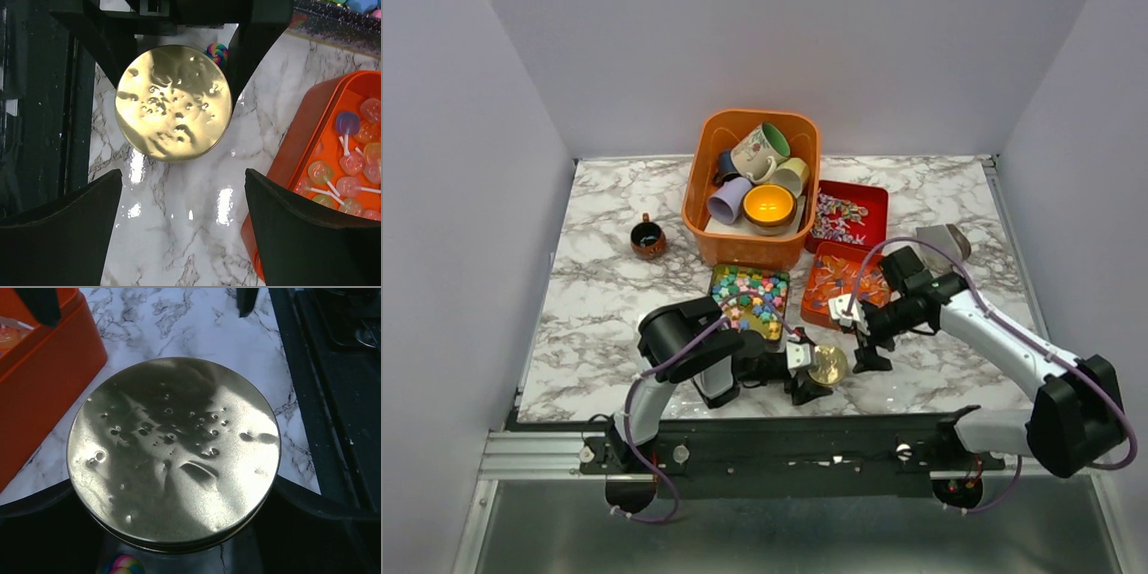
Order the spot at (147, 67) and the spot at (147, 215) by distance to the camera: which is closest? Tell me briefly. the spot at (147, 67)
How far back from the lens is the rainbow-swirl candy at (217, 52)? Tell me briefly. Depth: 219 mm.
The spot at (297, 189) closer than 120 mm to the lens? No.
